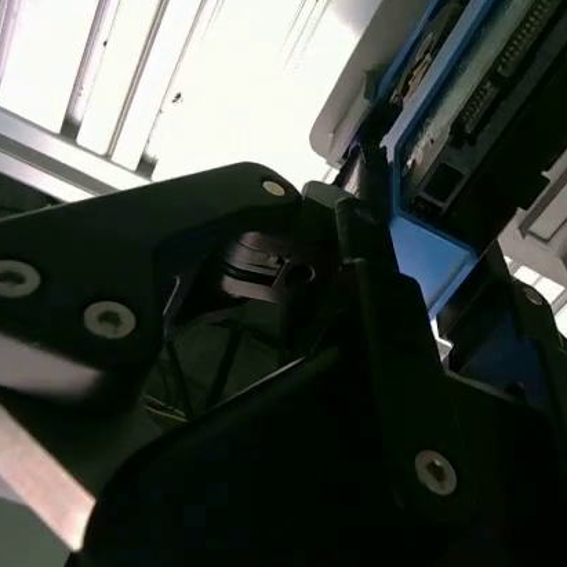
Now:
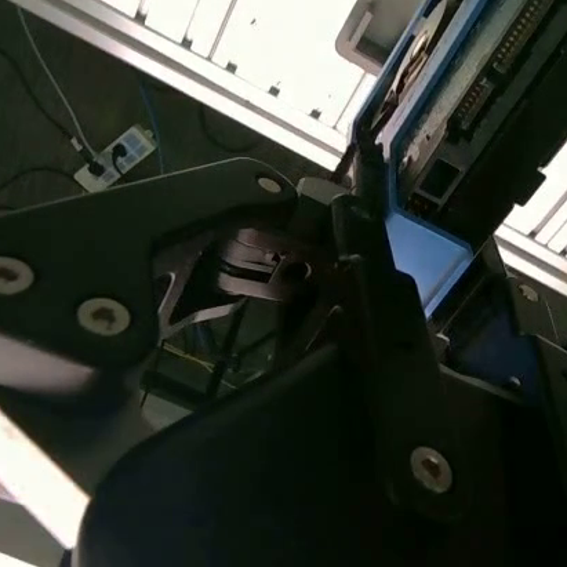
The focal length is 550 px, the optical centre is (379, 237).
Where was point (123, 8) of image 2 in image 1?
out of view
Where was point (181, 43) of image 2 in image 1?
[61, 132]
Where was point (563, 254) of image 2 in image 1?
out of view
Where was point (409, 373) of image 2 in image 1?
on the gripper
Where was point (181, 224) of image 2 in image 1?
on the gripper
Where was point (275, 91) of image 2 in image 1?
hidden
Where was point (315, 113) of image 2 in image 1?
hidden
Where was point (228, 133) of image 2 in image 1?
hidden
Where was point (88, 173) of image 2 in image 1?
hidden
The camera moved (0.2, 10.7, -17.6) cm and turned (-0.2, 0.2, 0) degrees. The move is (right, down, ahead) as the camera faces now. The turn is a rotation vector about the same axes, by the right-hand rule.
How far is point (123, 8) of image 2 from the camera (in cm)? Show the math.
In image 1: out of view, so can't triangulate
Estimated depth ≈ 43.6 cm
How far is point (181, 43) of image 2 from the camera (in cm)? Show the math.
In image 1: (61, 132)
Lens distortion: small
With the camera's turn undone = (61, 132) rotated by (0.2, -0.2, 0) degrees = (58, 130)
Shift in x = 58 - 181 = -123 px
Pixels from centre = 58 - 379 = -321 px
Depth = (focal length · move right - pixels from centre · move ahead) / shift = (550 · 0.2 - (-321) · (-17.6)) / (-123) = (110 - 5649.6) / (-123) = -5539.6 / (-123) = 45.0 cm
